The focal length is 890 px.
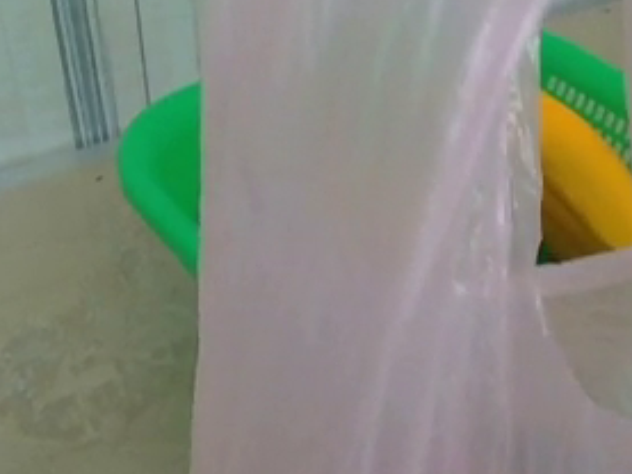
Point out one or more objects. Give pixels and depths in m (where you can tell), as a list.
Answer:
- yellow fruit (589, 178): 0.393 m
- green mesh basket (158, 169)

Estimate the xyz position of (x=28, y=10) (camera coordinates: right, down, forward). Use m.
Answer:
(-0.163, -0.129, 0.530)

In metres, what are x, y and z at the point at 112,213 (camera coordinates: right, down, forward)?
(-0.115, -0.013, 0.522)

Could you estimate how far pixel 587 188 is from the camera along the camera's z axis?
1.291ft

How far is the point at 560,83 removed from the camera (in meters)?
0.488

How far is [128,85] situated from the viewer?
594 mm

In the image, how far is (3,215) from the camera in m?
0.518

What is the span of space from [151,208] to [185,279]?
0.380ft

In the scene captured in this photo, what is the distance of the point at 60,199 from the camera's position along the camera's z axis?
53.1 cm

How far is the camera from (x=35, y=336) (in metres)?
0.447

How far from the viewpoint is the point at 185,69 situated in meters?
0.613

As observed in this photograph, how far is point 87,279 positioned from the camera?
0.479 m
